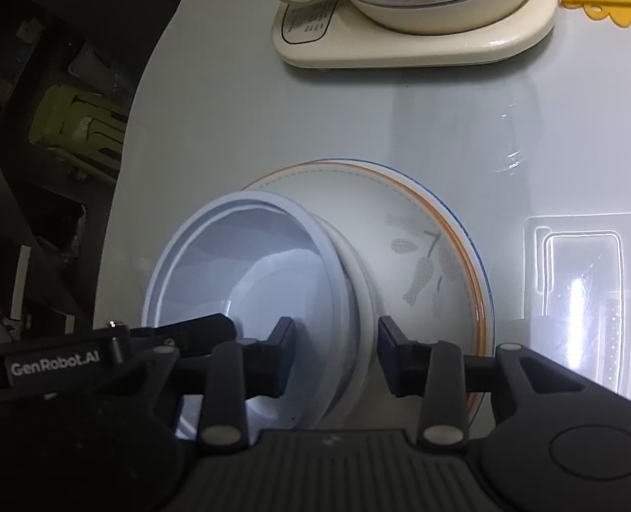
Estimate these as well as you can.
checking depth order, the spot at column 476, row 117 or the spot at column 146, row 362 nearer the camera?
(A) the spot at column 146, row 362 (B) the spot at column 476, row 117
A

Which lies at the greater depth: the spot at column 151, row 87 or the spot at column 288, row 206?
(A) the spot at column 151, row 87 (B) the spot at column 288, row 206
A

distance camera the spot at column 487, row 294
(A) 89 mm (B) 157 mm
B

